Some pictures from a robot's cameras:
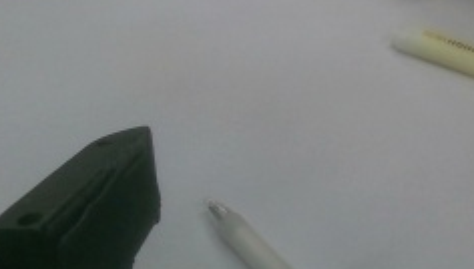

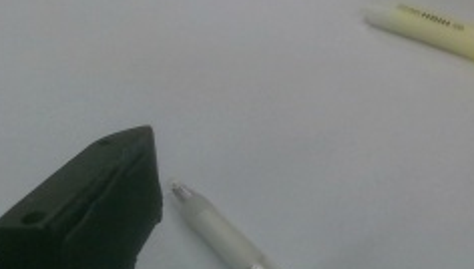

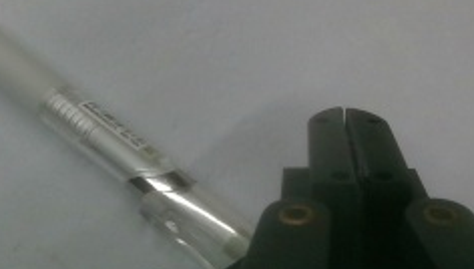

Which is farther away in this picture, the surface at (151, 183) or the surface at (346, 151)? The surface at (151, 183)
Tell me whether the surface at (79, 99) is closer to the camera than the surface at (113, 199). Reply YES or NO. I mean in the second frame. NO
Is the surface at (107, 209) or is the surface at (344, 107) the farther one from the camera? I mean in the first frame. The surface at (344, 107)
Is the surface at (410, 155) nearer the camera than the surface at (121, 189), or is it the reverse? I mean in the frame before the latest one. The surface at (121, 189)
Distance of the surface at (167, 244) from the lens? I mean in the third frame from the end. 19.3 centimeters
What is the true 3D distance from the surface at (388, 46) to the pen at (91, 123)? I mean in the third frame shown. 9.4 centimeters
